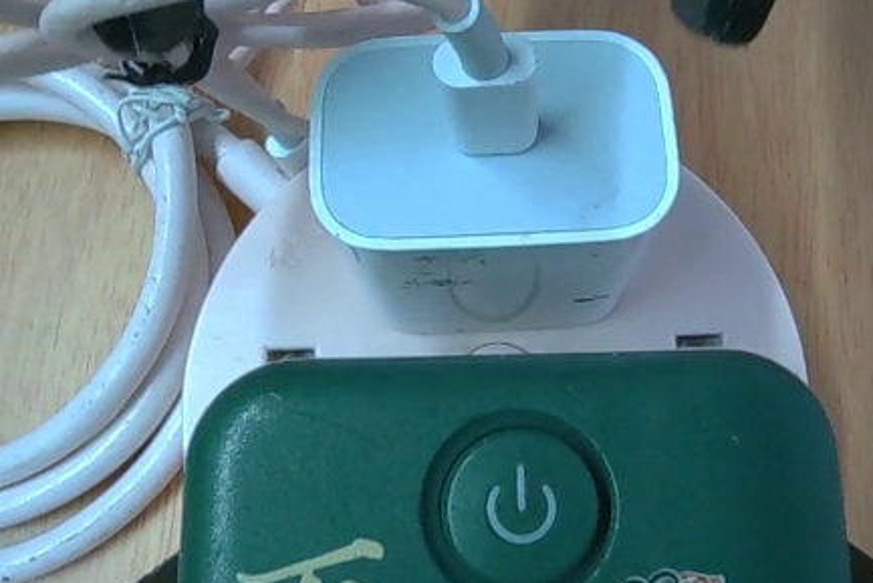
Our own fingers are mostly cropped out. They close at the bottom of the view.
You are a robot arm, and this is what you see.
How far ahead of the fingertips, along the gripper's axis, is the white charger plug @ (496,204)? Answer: 0.013 meters
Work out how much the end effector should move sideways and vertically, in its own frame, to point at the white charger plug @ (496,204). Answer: Left 0.002 meters; up 0.041 meters
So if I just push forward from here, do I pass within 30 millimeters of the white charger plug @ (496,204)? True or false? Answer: False
